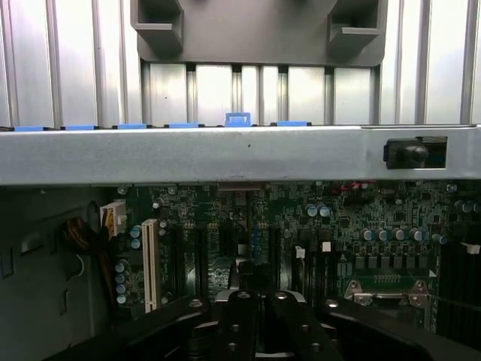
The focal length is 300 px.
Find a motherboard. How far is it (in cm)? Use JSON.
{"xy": [363, 241], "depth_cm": 24.6}
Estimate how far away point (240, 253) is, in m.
0.25
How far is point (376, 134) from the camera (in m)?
0.09
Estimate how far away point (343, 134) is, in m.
0.09
